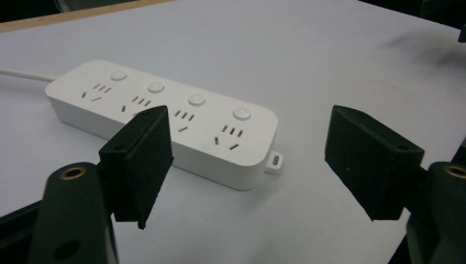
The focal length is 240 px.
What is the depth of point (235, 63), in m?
0.324
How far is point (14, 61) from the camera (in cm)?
29.6
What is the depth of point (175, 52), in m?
0.337
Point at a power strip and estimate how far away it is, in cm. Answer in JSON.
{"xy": [222, 128], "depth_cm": 18.6}
